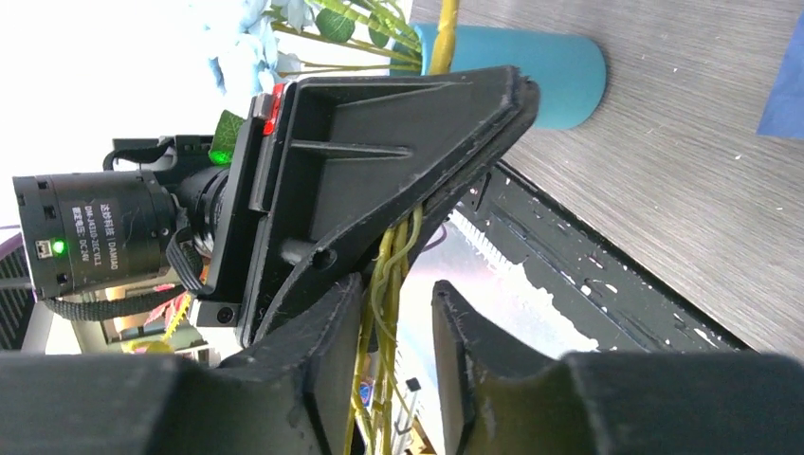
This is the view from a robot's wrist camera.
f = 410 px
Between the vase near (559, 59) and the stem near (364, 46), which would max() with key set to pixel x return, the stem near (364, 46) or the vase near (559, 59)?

the vase

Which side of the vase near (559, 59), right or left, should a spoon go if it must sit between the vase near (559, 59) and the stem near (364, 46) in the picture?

left

